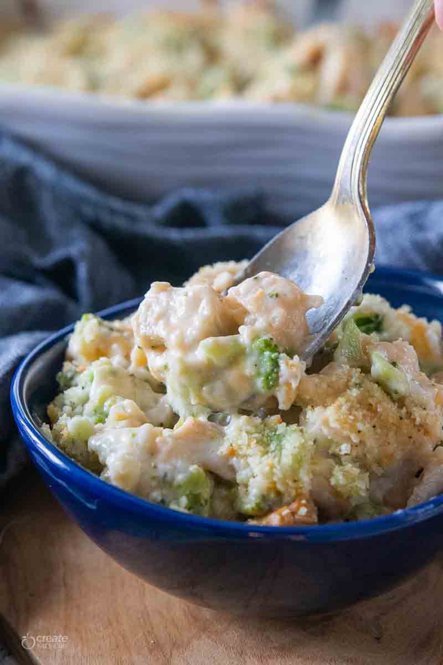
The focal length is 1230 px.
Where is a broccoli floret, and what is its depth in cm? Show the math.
Location: (266, 362)
Edges: (264, 337), (269, 389)
Span in pixels = √((269 - 264)² + (389 - 337)²) = 52 px
Actual span ≈ 1.5 cm
Distance from the camera = focal length × actual span / span in pixels = 1230 × 1.5 / 52 = 35.5 cm
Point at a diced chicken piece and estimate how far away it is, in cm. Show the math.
Location: (180, 316)
Edges: (133, 322), (230, 311)
Span in pixels = √((230 - 133)² + (322 - 311)²) = 98 px
Actual span ≈ 2.9 cm
Distance from the camera = focal length × actual span / span in pixels = 1230 × 2.9 / 98 = 36.4 cm
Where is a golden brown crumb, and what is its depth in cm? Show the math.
Location: (290, 515)
Edges: (249, 523), (316, 509)
Span in pixels = √((316 - 249)² + (523 - 509)²) = 68 px
Actual span ≈ 1.9 cm
Distance from the camera = focal length × actual span / span in pixels = 1230 × 1.9 / 68 = 34.4 cm
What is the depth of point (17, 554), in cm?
40.6
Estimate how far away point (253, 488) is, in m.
0.347
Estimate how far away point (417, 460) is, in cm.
36.2
